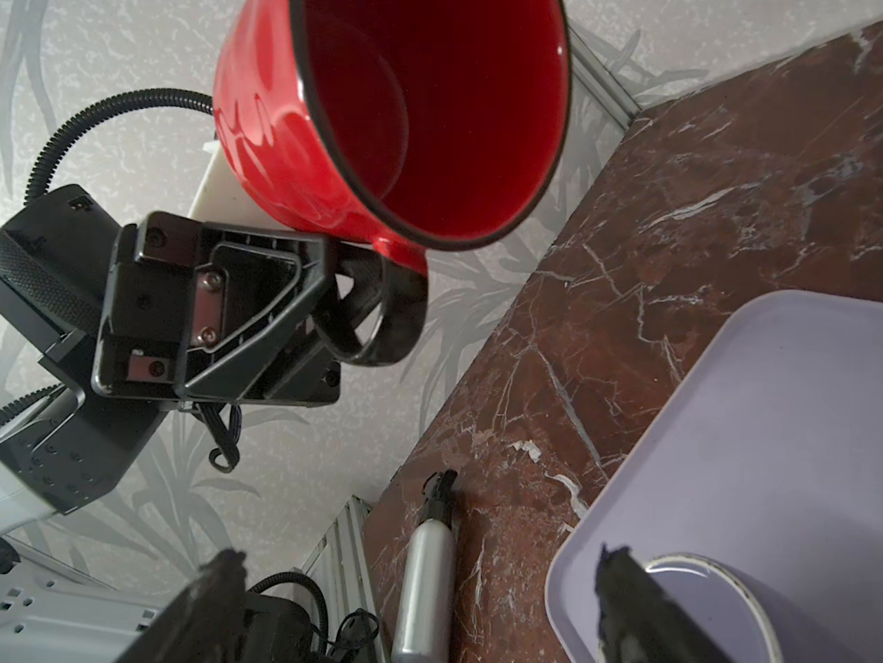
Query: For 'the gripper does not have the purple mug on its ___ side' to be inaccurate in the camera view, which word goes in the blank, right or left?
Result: right
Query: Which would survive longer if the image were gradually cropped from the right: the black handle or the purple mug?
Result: the black handle
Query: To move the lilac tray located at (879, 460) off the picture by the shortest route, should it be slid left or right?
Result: right
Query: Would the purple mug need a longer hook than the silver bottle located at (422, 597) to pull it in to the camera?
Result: no
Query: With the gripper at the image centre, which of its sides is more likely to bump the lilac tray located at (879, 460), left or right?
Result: right
